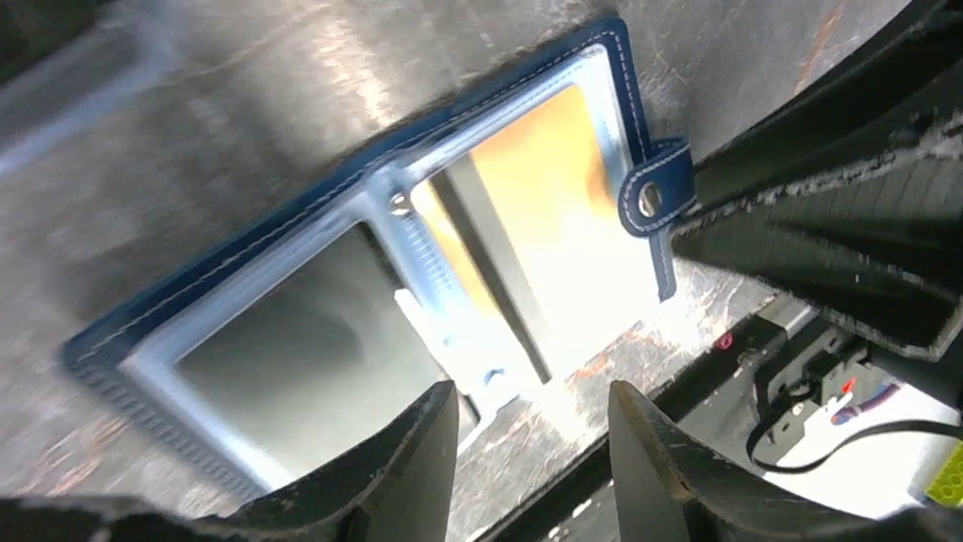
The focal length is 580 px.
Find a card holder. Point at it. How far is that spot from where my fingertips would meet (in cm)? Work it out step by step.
Where the fingertips would meet: pixel (532, 394), depth ≈ 14.9 cm
Card holder: pixel (462, 265), depth ≈ 16.3 cm
Forward = object depth - fingertip depth = 16.3 - 14.9 = 1.4 cm
Right of the fingertips ≈ -2.0 cm
Down from the fingertips ≈ -3.4 cm
Straight-line distance = √(forward² + right² + down²) = √(1.4² + (-2.0)² + (-3.4)²) = 4.2 cm
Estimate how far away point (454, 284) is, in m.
0.164
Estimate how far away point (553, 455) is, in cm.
24.4
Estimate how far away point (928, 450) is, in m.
0.580
